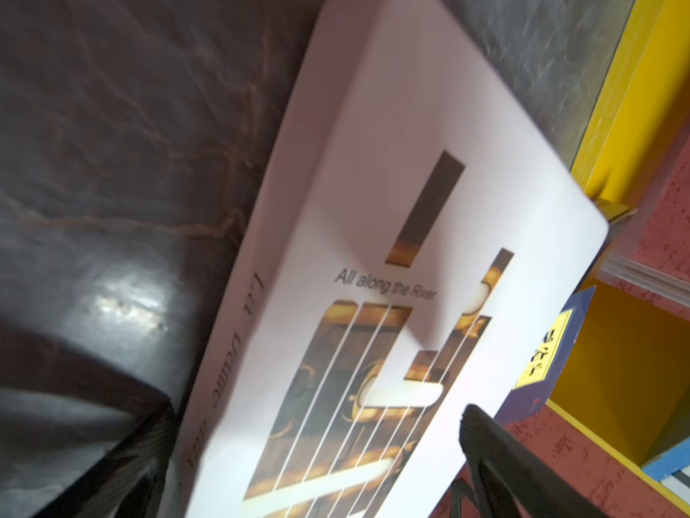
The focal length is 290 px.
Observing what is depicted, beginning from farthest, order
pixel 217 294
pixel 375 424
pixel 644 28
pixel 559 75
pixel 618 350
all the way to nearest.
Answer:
pixel 618 350, pixel 644 28, pixel 559 75, pixel 375 424, pixel 217 294

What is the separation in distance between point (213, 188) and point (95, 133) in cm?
2.4

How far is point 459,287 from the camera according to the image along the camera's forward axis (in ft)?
0.308

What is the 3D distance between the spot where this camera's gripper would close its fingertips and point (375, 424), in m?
0.025

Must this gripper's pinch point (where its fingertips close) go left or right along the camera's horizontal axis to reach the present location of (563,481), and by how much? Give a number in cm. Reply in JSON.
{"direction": "right", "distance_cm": 5.8}

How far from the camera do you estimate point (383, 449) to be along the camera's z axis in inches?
4.77

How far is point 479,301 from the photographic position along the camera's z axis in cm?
10.5

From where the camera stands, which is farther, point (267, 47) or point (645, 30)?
point (645, 30)

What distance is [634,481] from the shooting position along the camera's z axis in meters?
0.634

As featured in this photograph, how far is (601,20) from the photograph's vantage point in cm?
15.0

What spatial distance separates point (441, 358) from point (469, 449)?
26 mm

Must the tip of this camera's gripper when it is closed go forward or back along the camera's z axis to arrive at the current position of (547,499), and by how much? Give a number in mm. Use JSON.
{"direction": "back", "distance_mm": 28}

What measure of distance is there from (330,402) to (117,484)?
5.5 centimetres

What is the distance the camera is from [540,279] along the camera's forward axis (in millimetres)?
133

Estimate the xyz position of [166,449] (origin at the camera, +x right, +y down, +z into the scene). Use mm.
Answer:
(-56, 55, 85)

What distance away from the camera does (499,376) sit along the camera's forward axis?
16.3cm

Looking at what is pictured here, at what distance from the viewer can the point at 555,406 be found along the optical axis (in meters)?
0.347

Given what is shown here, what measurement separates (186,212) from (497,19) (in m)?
0.118

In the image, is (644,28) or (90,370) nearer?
(90,370)

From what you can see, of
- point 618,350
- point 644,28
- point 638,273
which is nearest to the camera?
point 644,28

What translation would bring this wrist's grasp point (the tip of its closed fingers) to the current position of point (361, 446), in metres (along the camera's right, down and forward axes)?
(0.016, 0.013, 0.013)

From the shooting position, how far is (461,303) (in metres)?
0.099

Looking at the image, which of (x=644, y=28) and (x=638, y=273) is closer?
(x=644, y=28)

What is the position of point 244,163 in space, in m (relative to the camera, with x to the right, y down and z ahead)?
(-0.026, -0.022, 0.071)

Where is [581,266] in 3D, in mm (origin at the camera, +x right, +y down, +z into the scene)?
(120, 4, 162)

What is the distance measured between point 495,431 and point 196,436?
0.267 feet

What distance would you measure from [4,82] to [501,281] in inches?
5.24
